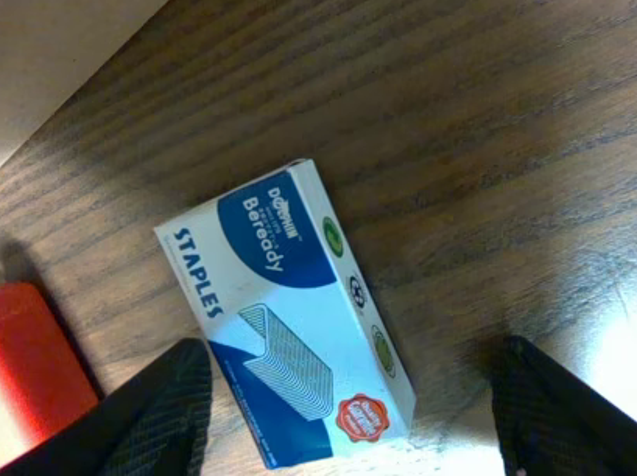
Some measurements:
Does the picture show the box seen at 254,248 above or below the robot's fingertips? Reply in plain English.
The box seen at 254,248 appears above the robot's fingertips in the picture.
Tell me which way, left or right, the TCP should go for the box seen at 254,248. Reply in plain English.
With respect to the fingers, the box seen at 254,248 is located on the left.
